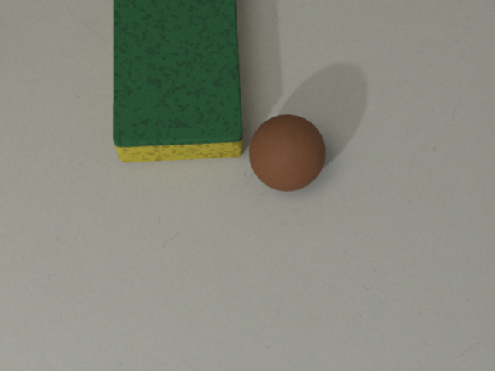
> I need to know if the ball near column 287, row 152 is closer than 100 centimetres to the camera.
Yes
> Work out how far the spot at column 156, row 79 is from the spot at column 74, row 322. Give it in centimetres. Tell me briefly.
Somewhere around 13.2 centimetres.
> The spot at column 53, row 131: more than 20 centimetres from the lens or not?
Yes
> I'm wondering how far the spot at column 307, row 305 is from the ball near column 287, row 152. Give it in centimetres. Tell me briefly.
Estimated: 7.9 centimetres.
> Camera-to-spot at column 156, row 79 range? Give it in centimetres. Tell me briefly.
Maybe 51.1 centimetres.
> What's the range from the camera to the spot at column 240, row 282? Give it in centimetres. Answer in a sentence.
It's roughly 50.1 centimetres from the lens.
